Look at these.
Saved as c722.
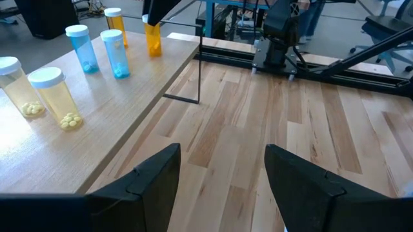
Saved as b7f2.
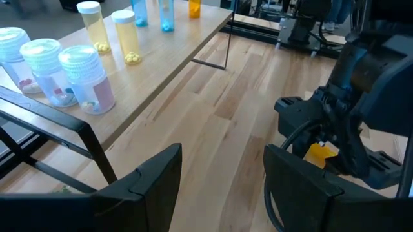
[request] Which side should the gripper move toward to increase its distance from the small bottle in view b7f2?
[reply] Right
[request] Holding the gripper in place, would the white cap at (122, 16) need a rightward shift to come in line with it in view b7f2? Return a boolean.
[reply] True
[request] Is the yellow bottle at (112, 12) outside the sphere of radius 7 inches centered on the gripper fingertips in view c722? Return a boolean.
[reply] True
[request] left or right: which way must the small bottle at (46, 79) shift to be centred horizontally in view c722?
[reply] Right
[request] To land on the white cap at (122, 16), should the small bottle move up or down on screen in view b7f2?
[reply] Up
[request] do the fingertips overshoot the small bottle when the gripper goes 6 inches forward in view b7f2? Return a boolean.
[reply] True
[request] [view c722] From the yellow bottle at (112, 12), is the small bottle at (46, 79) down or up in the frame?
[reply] Down
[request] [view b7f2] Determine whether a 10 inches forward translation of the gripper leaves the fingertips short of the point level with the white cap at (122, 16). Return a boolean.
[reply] False
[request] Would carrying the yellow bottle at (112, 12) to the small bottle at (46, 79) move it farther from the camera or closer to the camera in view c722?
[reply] Closer
